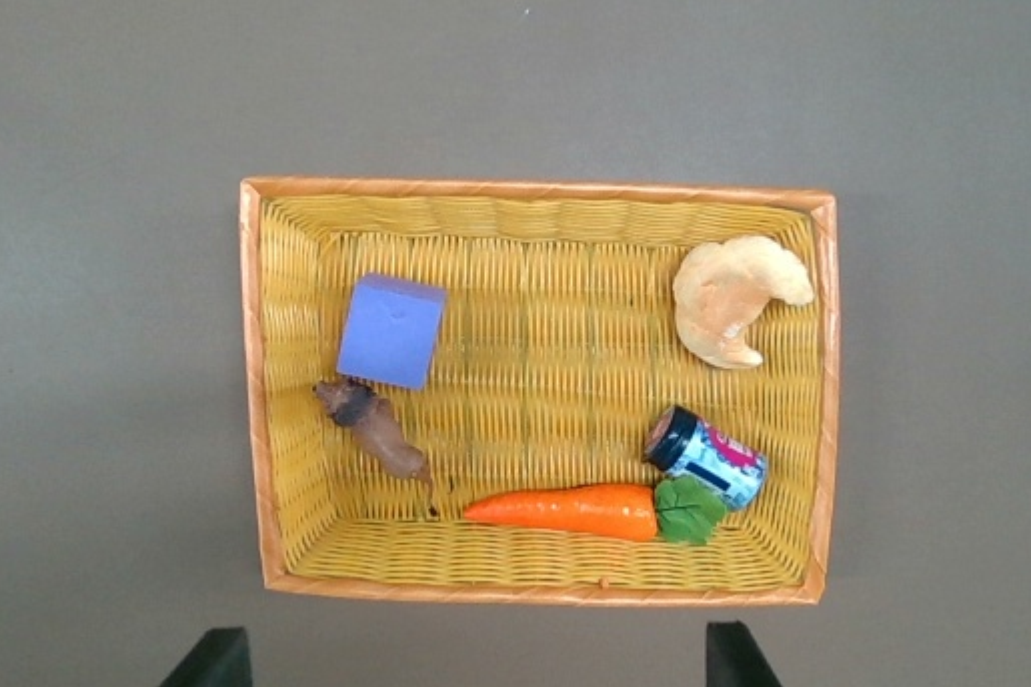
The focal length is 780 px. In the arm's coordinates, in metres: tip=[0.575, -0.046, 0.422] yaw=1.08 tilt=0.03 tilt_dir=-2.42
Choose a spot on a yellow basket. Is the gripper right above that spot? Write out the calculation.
Yellow basket: pixel (557, 365)
Going straight down, the gripper lands at: (528, 374)
Error right in the image ≈ 0.021 m
Error up in the image ≈ 0.007 m
Image right, in the arm's axes = (cos(yaw), sin(yaw)) = (cos(1.08), sin(1.08)) = (0.471, 0.882)
Image up, in the arm's axes = (-sin(yaw), cos(yaw)) = (-0.882, 0.471)
Move = error right · image right + error up · image up = 0.021 · (0.471, 0.882) + 0.007 · (-0.882, 0.471) = (0.004, 0.022) m
Goal = tip + move = (0.575, -0.046) + (0.004, 0.022) = (0.579, -0.024) m
Distance to move = √(0.004² + 0.022²) = 0.022 m
Lined up (within 0.02 m)? 0.022 ≥ 0.02, so no
